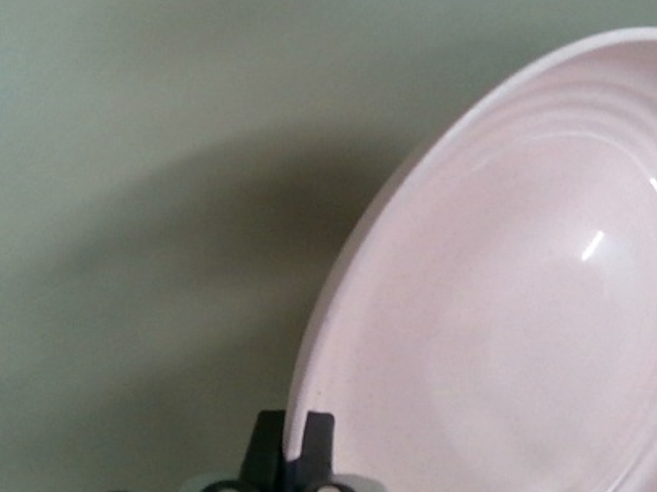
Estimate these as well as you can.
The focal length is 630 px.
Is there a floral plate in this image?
No.
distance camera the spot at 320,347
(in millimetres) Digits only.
143
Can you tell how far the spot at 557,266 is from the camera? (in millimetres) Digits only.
195
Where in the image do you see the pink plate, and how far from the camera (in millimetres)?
569,308, 202 mm
